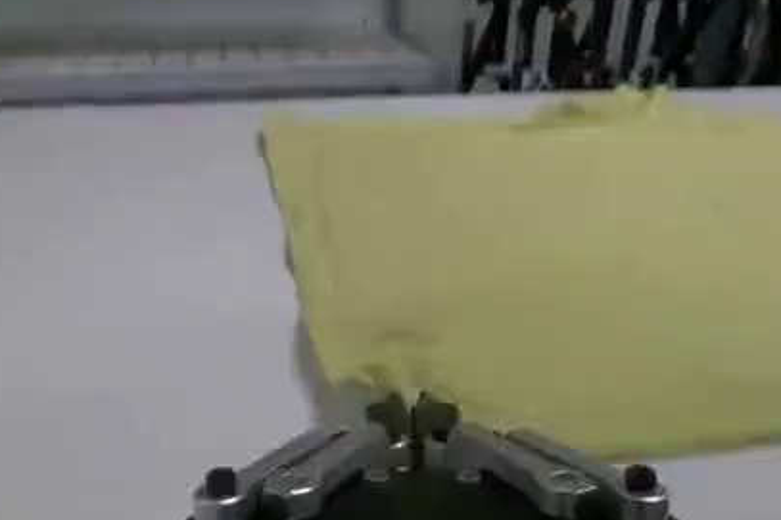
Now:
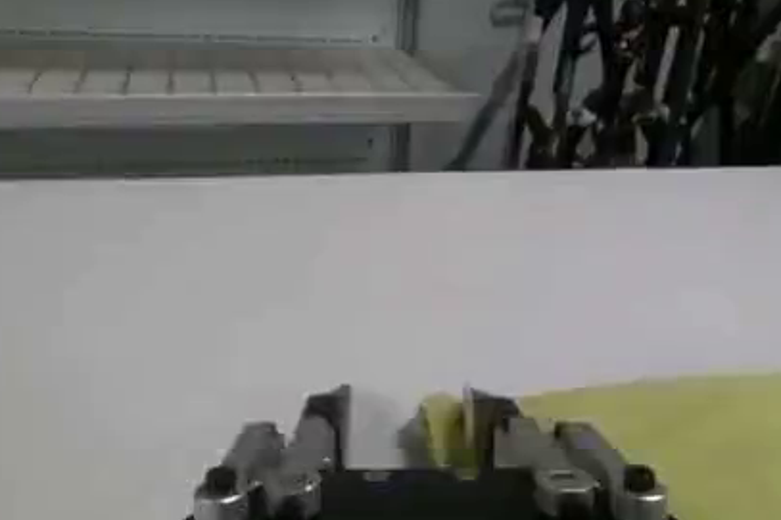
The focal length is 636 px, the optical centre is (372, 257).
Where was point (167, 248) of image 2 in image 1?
[173, 133]
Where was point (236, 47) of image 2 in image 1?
[247, 32]
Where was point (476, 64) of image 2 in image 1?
[451, 38]
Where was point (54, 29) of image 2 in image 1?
[98, 24]
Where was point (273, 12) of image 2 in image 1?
[277, 2]
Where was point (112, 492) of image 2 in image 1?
[136, 214]
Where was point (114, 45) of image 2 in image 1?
[146, 34]
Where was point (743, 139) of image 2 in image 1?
hidden
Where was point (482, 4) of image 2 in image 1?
out of view
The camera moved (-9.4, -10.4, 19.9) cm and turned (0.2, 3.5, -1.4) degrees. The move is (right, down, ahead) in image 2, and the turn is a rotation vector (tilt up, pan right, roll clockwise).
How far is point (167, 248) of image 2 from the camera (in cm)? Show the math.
Same point in image 1: (173, 133)
Lens distortion: small
With the camera's turn undone = (173, 133) rotated by (-0.2, -3.5, 1.4) degrees = (133, 127)
Shift in y = 127 - 248 = -121 px
Pixels from centre = 127 - 257 = -130 px
Depth = (focal length * move down - pixels from centre * move ahead) / shift = (636 * (-10.4) - (-130) * 19.9) / (-121) = (-6614.4 - (-2587)) / (-121) = -4027.4 / (-121) = 33.3 cm
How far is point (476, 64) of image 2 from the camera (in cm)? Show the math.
Same point in image 1: (451, 38)
Lens distortion: small
With the camera's turn undone = (451, 38) rotated by (-0.2, -3.5, 1.4) degrees = (417, 43)
Shift in x = 417 - 476 = -59 px
Pixels from centre = 417 - 372 = 45 px
Depth = (focal length * move right - pixels from centre * move ahead) / shift = (636 * (-9.4) - 45 * 19.9) / (-59) = (-5978.4 - 895.5) / (-59) = -6873.9 / (-59) = 116.5 cm
